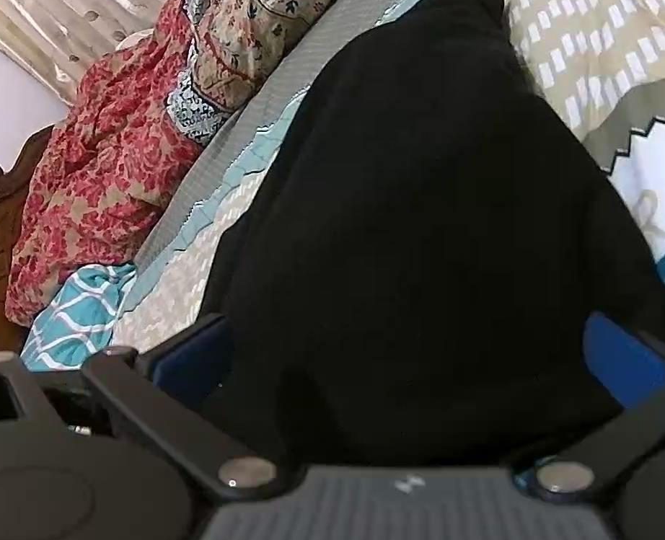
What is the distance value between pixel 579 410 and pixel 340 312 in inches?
2.73

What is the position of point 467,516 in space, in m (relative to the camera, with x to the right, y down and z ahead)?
(0.014, 0.027, 0.053)

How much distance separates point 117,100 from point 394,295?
1.067 meters

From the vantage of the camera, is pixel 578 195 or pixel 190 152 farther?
pixel 190 152

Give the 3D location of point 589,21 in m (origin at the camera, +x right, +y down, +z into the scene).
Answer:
(0.113, -0.110, 0.202)

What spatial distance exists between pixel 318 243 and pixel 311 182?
2.4cm

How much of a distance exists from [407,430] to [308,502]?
0.278ft

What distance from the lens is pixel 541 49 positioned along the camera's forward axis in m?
0.226

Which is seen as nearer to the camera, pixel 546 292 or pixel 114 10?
pixel 546 292

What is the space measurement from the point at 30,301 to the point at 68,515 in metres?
1.166

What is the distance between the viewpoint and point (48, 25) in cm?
132.7

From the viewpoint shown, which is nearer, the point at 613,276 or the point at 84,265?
the point at 613,276

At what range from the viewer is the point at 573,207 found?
13.2cm

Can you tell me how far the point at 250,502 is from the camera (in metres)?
0.058

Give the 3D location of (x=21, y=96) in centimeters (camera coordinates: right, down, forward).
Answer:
(-101.4, -50.4, 144.6)

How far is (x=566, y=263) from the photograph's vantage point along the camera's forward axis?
0.129m

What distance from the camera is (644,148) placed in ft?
0.494

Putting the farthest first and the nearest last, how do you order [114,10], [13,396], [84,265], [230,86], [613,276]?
[114,10], [84,265], [230,86], [613,276], [13,396]

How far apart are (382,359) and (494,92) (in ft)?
0.278

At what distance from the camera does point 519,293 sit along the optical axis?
0.132 meters

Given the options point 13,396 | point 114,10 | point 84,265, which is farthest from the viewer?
point 114,10

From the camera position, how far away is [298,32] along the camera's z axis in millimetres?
709

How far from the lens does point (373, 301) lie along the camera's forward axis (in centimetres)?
14.7
